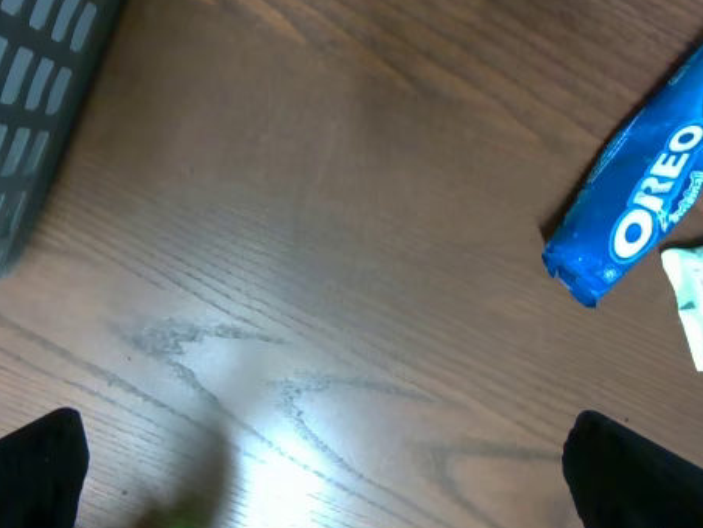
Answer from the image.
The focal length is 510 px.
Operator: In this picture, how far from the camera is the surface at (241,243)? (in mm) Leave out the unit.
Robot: 328
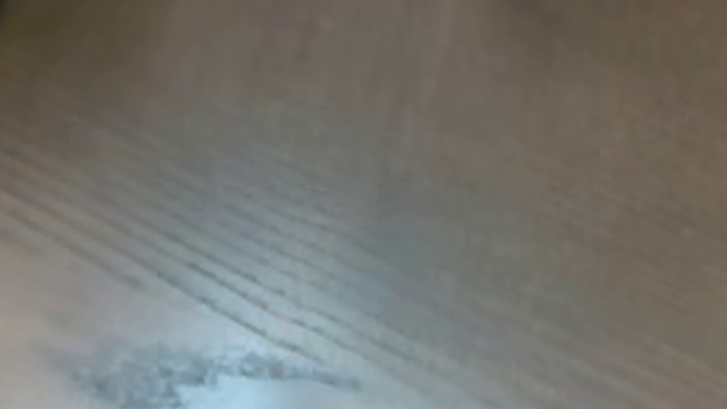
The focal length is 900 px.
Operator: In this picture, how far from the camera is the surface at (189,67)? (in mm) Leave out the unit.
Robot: 333
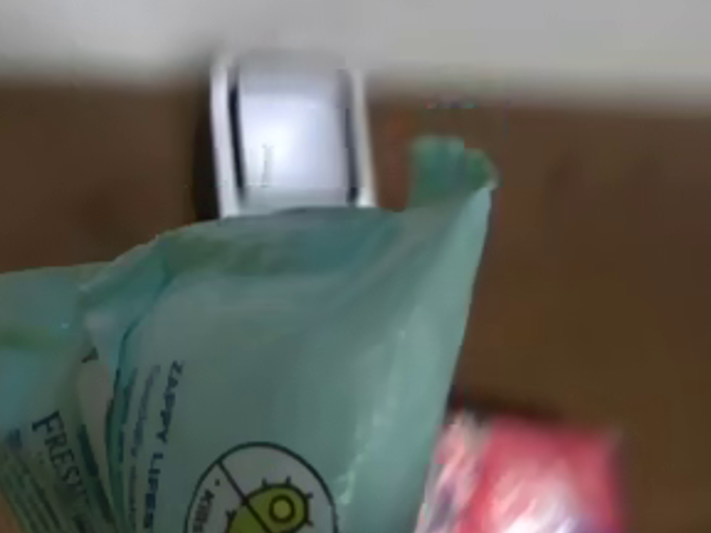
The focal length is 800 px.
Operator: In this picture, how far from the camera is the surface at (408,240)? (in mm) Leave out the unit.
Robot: 90
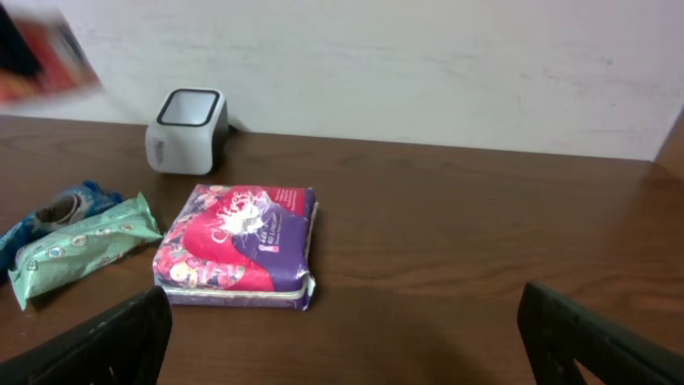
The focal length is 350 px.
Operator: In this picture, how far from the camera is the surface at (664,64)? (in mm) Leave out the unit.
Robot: 523
